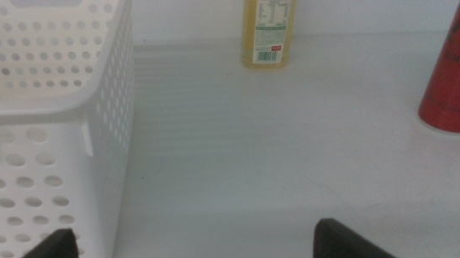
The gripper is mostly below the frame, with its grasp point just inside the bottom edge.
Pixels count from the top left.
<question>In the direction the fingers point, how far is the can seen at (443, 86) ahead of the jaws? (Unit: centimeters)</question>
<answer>Approximately 26.7 cm.</answer>
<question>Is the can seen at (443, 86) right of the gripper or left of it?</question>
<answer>right</answer>
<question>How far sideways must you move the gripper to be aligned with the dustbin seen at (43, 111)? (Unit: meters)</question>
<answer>That's 0.069 m left.</answer>
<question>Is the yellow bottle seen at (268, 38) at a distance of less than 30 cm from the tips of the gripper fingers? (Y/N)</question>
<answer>N.</answer>
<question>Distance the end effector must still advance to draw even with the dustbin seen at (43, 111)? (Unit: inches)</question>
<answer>Estimated 2.8 in.</answer>
